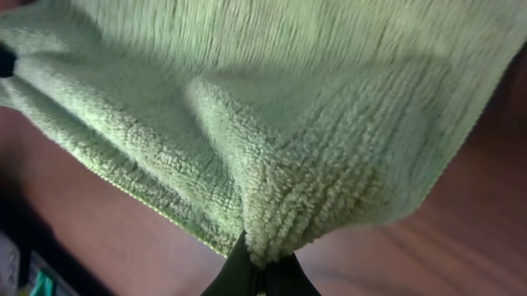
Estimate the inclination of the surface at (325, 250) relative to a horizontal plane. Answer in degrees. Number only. 0
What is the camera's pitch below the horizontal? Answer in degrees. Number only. 64
